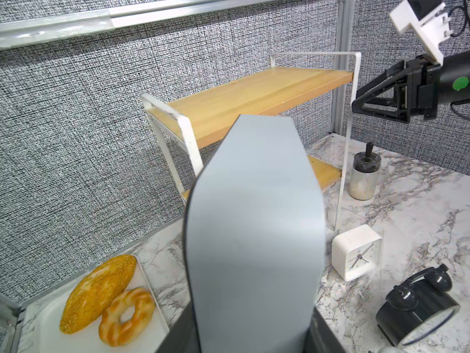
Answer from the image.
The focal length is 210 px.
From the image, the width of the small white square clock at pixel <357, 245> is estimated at 101 millimetres.
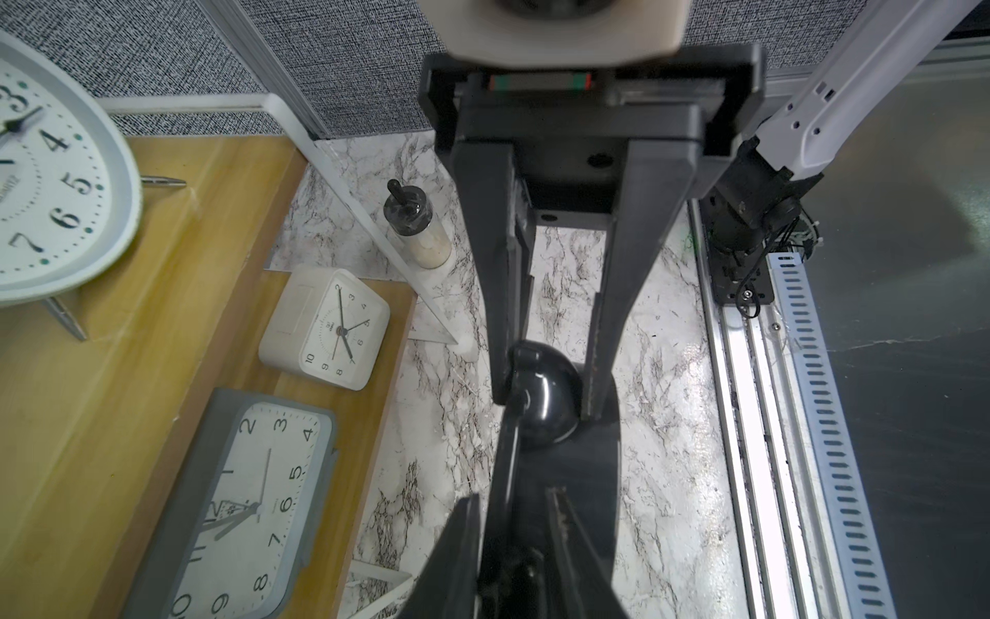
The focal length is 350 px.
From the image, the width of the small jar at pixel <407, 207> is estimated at 56 millimetres.
